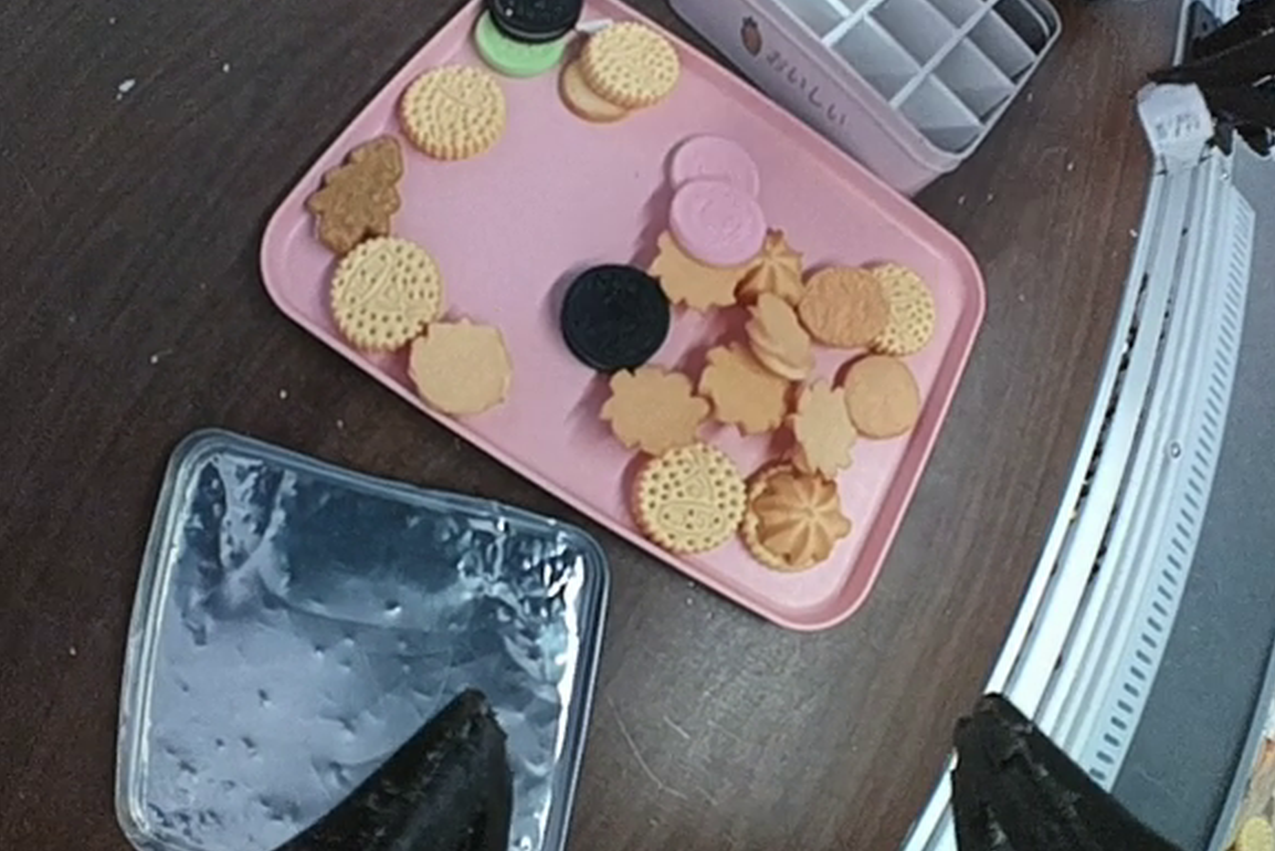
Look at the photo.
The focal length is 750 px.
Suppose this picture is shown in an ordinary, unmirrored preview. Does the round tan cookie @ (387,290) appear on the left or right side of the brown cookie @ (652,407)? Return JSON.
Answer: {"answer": "left"}
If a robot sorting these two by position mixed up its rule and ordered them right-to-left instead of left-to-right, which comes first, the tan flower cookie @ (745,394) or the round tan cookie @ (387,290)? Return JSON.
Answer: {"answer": "the tan flower cookie"}
